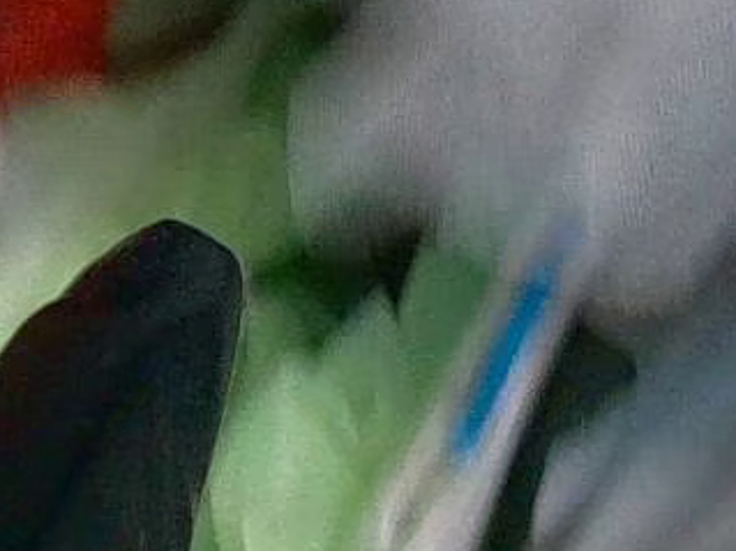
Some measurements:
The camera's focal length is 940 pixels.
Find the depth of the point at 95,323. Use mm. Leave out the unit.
77

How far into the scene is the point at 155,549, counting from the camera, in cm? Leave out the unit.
8.2

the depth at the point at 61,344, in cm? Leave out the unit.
7.4

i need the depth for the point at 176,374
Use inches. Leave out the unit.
3.2

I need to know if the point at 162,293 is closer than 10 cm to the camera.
yes

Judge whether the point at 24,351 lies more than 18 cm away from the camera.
no

